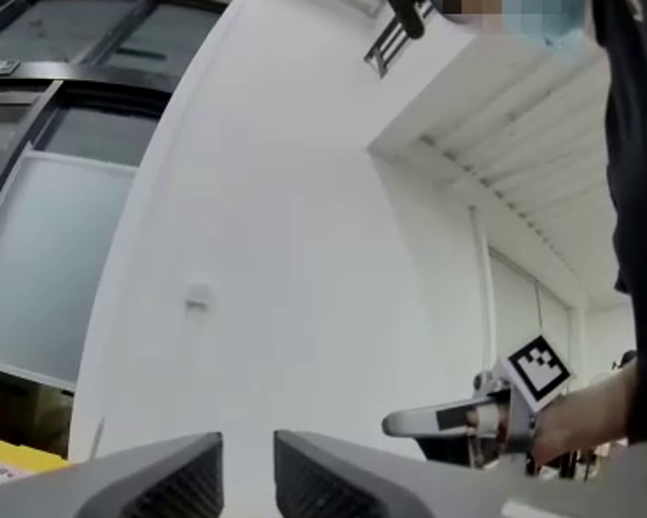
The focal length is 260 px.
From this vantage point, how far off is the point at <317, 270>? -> 1.23 m.
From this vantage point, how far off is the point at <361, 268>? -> 1.38 m.
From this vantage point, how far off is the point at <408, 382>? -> 1.33 m.
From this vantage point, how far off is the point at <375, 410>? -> 1.17 m.
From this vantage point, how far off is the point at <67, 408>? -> 0.97 m.
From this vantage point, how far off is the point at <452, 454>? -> 0.21 m.
